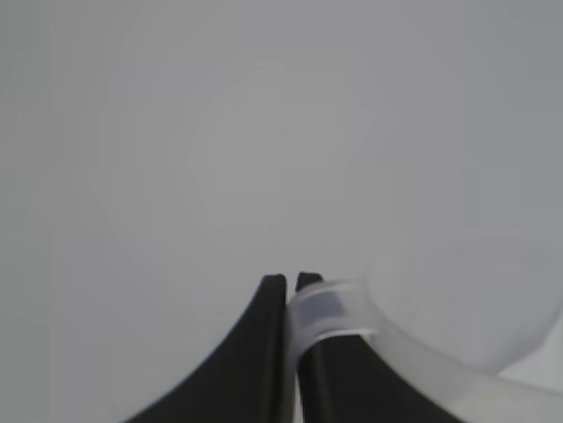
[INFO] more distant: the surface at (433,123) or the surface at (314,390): The surface at (433,123)
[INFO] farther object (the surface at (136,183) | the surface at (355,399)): The surface at (136,183)
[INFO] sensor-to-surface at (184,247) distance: 37 cm
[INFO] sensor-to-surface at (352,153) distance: 36 cm
